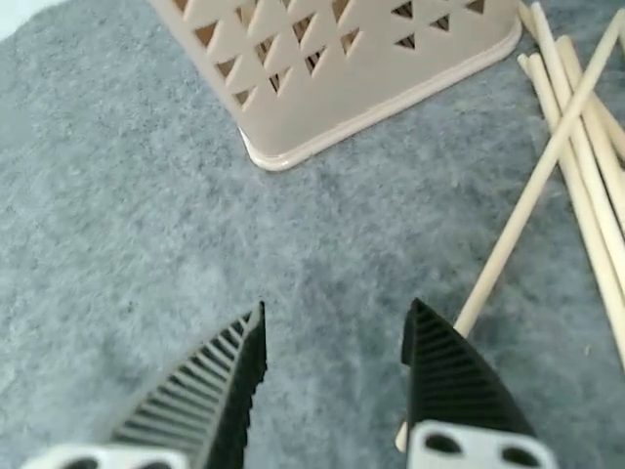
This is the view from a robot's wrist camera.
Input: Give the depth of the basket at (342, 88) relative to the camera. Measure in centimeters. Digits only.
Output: 19.2
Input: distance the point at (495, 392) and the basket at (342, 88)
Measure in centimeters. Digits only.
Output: 14.3
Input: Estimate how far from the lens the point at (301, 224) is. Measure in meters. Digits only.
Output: 0.203
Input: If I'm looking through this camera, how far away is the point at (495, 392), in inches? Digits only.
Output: 3.4
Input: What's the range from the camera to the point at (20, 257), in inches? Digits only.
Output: 9.8
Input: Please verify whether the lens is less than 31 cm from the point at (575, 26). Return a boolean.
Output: True
